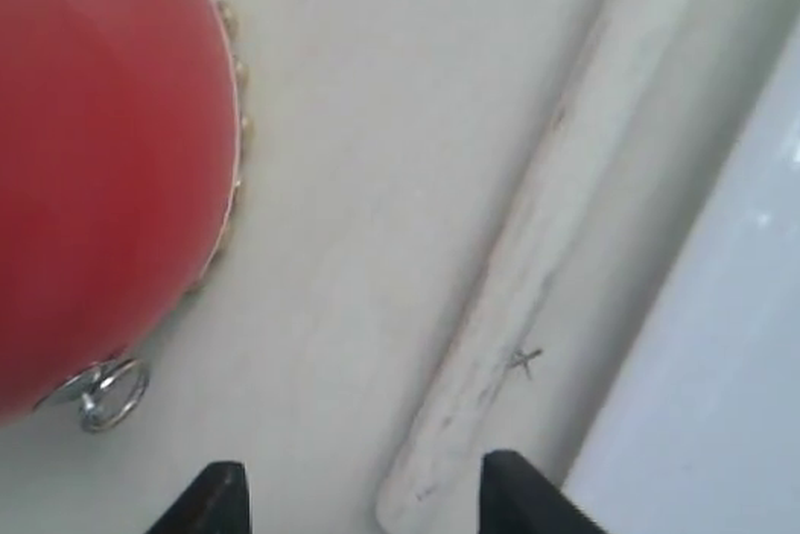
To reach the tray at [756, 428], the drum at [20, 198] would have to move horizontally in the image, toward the right.
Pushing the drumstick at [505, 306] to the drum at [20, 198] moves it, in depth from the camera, closer
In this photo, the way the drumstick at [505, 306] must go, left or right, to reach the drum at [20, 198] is left.
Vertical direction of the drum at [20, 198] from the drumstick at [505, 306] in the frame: up
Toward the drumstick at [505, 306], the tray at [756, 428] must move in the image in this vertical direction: up.
